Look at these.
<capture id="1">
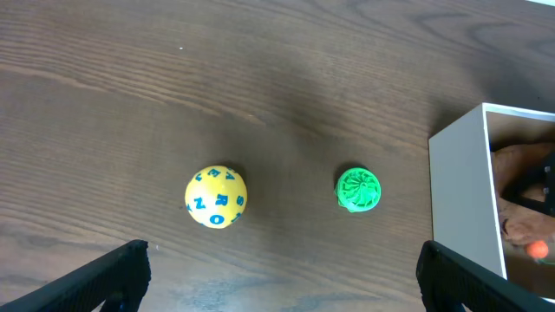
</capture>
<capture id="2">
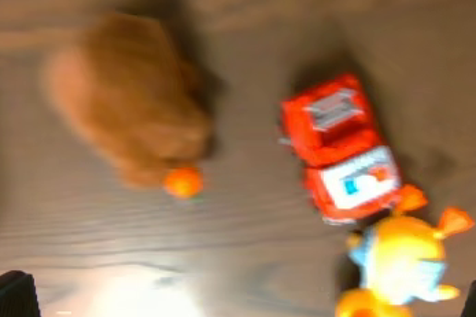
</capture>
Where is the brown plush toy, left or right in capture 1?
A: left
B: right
B: right
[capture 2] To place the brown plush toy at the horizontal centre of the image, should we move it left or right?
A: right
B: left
A: right
